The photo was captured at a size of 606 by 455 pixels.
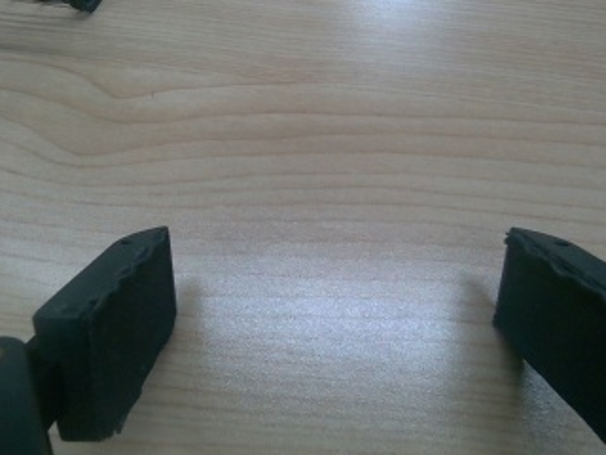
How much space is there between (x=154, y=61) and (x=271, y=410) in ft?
0.408

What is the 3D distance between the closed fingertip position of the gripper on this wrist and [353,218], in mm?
12

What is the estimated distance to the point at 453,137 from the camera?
0.133 meters

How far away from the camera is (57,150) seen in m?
0.129

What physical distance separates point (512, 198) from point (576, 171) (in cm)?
2.5

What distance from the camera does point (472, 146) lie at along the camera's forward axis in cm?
13.1

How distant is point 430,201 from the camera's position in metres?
0.122

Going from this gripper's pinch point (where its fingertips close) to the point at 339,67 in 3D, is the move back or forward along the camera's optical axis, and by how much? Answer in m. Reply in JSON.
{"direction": "forward", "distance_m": 0.035}

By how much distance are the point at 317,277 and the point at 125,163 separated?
0.069 metres

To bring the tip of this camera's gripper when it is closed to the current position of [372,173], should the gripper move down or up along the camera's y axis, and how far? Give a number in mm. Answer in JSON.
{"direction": "up", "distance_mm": 23}

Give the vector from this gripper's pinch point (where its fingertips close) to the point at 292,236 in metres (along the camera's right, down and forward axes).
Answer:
(-0.011, -0.004, 0.003)

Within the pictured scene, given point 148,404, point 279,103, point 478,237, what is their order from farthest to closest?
point 279,103, point 478,237, point 148,404

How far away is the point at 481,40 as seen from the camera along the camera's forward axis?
0.509 ft

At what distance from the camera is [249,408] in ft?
0.309

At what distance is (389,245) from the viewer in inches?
4.52

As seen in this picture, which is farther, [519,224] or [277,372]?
[519,224]

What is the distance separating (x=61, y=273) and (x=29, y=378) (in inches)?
2.48

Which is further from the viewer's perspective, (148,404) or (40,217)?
(40,217)

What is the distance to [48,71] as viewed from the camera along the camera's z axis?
5.71 inches

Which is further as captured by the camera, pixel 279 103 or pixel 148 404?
pixel 279 103

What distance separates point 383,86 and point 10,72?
13.2 cm

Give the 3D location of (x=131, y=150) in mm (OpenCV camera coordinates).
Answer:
(-54, -24, 129)

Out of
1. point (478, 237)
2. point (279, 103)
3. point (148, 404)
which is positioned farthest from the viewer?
point (279, 103)

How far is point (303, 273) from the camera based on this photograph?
0.110m

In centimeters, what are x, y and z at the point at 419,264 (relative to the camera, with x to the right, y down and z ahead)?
(3.2, 1.0, 11.2)

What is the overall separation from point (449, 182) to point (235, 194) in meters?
0.064

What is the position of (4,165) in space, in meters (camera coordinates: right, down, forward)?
(-0.092, -0.019, 0.126)
